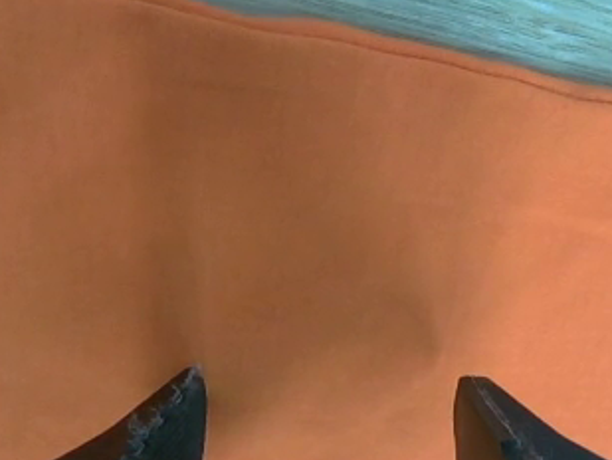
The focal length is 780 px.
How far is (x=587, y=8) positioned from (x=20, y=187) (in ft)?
0.344

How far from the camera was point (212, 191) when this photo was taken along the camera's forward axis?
0.140 meters

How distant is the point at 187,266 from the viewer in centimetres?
14.3

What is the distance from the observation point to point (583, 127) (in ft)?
0.489

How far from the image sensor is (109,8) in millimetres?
128

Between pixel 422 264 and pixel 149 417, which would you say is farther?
pixel 422 264

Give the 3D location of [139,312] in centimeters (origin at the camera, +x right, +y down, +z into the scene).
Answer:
(-3.0, 1.5, 14.4)

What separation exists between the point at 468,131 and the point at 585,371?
63 mm

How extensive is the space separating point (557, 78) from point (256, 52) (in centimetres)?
5.7

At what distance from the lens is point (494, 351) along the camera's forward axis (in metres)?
0.161

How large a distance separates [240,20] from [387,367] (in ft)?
0.239

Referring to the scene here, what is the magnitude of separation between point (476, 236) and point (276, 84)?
0.161 ft

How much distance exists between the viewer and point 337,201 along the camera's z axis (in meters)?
0.145

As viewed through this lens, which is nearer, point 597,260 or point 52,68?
point 52,68

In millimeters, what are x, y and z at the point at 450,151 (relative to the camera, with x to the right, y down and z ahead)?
(27, -14, 146)

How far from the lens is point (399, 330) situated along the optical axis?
0.155 metres

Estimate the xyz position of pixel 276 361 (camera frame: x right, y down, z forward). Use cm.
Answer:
(-0.6, 2.6, 15.2)

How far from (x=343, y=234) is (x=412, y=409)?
0.140ft

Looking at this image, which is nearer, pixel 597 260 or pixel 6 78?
pixel 6 78

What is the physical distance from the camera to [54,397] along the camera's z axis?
146 millimetres

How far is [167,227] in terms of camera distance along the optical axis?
5.52 inches
